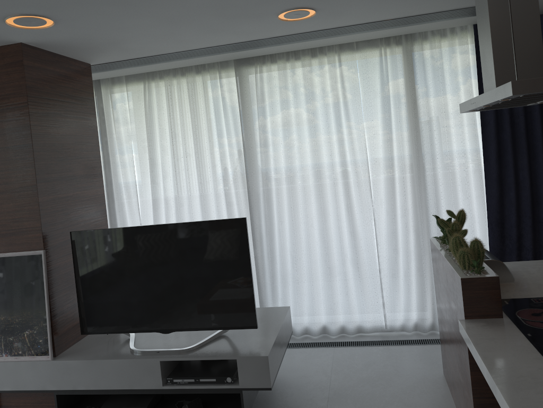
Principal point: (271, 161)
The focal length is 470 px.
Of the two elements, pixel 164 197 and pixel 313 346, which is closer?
pixel 313 346

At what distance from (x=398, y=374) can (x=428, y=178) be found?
5.20ft

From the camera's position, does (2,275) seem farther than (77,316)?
No

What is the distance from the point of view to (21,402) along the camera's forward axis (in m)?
3.10

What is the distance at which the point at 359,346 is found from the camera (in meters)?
3.91

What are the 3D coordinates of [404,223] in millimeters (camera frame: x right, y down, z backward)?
(1149, 527, -4034)

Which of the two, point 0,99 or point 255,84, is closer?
point 0,99

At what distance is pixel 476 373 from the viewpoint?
2294 mm

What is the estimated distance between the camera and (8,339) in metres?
3.06

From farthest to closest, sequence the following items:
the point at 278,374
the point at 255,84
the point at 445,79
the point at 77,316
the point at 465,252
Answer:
the point at 255,84, the point at 445,79, the point at 278,374, the point at 77,316, the point at 465,252

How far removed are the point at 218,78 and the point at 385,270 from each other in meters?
2.29

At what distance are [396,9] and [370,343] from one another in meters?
2.68

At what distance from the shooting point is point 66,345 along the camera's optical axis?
3.15m

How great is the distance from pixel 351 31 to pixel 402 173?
1281mm

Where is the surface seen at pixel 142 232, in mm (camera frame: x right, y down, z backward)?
(-845, 459, -3066)

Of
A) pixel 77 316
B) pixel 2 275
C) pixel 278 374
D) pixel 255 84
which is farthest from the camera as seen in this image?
pixel 255 84

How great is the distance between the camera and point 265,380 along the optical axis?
8.95 feet

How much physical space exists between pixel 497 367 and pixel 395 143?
248 centimetres

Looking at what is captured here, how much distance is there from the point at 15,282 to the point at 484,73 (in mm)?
3203

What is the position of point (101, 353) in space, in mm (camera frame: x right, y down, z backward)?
(-1101, 1234, -3034)

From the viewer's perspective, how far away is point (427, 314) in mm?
4015

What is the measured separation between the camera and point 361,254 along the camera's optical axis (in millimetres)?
4131

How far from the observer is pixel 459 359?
8.46ft
